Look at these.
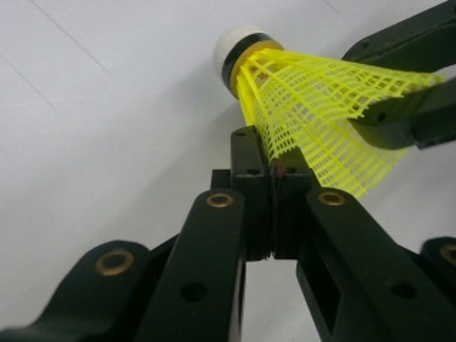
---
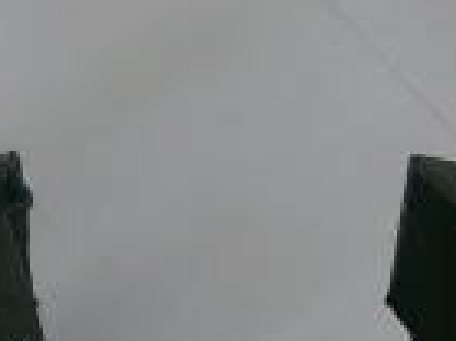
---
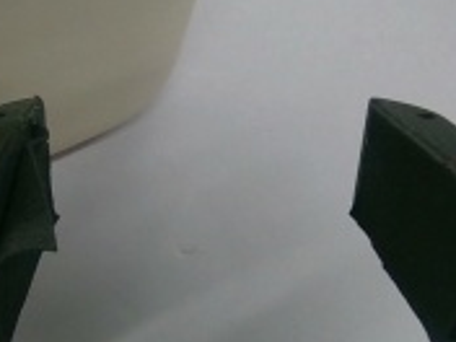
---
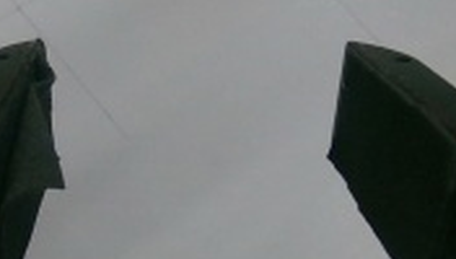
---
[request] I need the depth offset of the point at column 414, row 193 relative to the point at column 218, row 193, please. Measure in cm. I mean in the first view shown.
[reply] 7.3 cm
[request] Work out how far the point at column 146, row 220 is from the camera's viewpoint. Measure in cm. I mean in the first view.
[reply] 14.4 cm
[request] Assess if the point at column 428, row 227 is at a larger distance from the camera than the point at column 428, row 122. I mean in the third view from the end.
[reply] nope
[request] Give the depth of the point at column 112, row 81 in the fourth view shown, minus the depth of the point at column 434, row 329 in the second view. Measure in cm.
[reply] 13.1 cm
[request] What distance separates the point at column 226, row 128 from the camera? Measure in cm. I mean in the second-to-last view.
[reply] 17.8 cm
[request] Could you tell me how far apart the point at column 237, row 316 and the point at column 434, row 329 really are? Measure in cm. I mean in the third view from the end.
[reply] 10.4 cm
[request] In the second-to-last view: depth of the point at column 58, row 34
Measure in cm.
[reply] 10.7 cm
